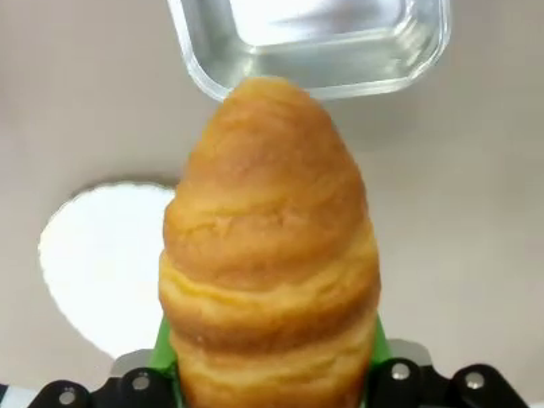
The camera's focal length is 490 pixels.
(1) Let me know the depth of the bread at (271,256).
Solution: Depth: 9.2 centimetres.
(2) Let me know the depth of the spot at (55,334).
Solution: Depth: 47.4 centimetres.
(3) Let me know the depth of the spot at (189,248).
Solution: Depth: 9.7 centimetres.
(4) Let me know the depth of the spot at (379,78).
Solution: Depth: 22.3 centimetres.
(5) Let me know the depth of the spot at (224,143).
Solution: Depth: 9.5 centimetres.
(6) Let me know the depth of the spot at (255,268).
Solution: Depth: 9.3 centimetres.
